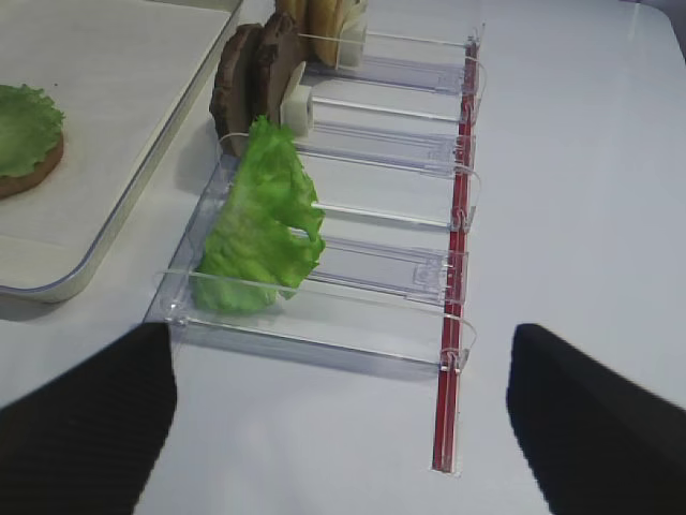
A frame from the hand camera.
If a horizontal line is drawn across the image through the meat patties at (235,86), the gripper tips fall below it.
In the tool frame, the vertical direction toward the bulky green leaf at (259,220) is down.
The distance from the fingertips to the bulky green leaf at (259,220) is 18.3 cm.
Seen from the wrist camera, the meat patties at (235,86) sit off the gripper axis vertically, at 4.3 cm up.
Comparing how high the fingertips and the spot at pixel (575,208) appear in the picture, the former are lower.
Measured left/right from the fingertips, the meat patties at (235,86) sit 6.8 cm left.
